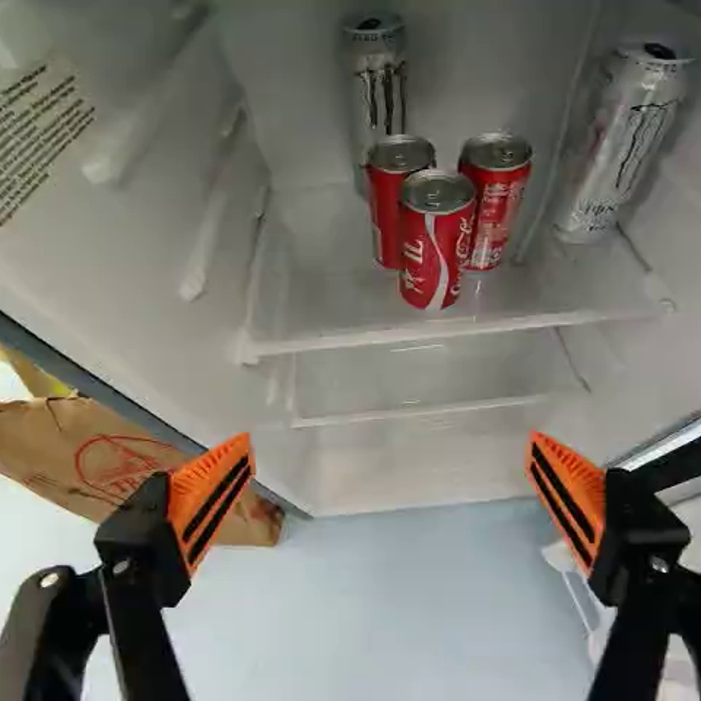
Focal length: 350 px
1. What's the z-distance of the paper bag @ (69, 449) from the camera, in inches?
About 17.2 in
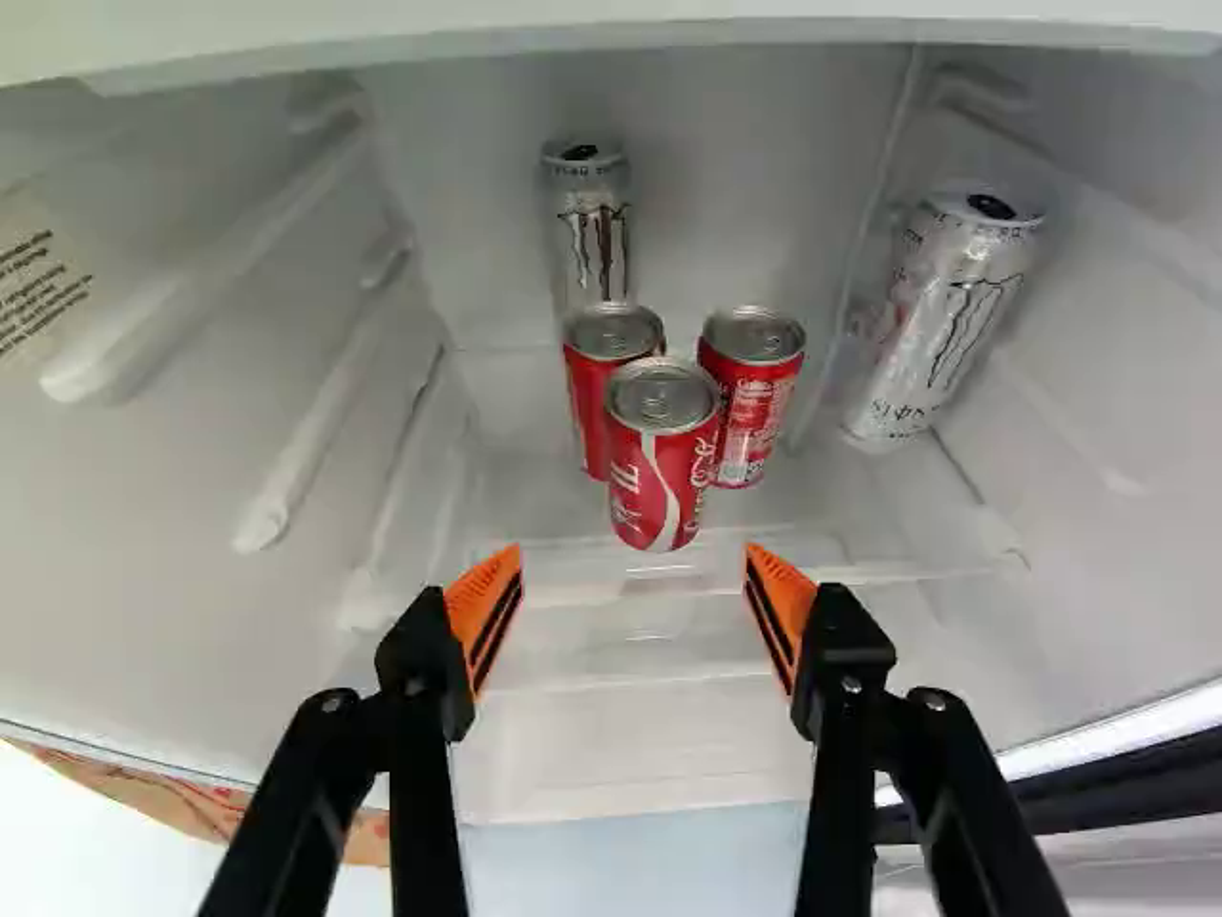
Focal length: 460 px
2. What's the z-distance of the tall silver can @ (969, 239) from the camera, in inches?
About 8.4 in
